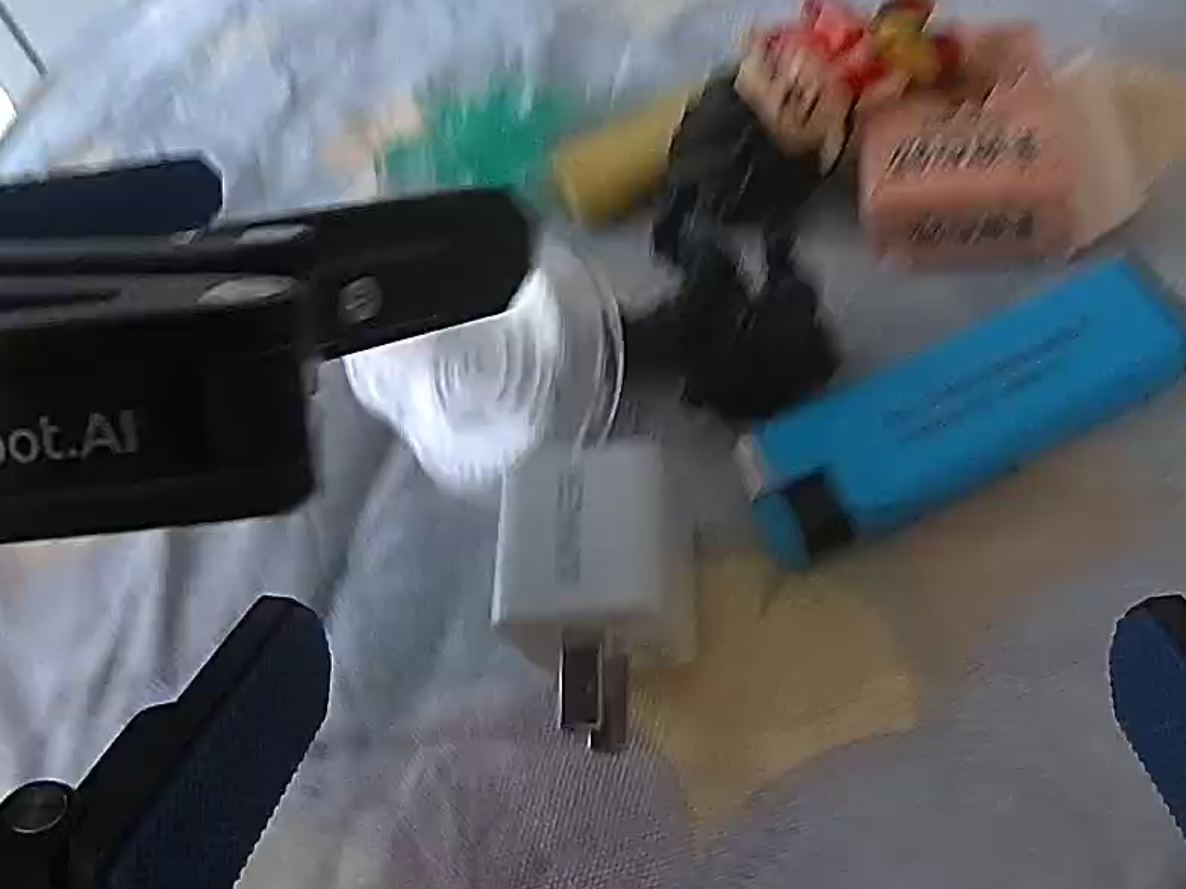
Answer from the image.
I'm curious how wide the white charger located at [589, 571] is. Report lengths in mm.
Maybe 30 mm.

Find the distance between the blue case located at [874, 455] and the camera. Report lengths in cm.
15 cm or so.

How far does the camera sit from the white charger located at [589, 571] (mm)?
Roughly 131 mm from the viewpoint.

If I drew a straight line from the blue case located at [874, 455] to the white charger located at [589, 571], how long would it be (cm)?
Close to 5 cm.

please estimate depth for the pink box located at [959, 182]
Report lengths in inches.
Roughly 7 in.

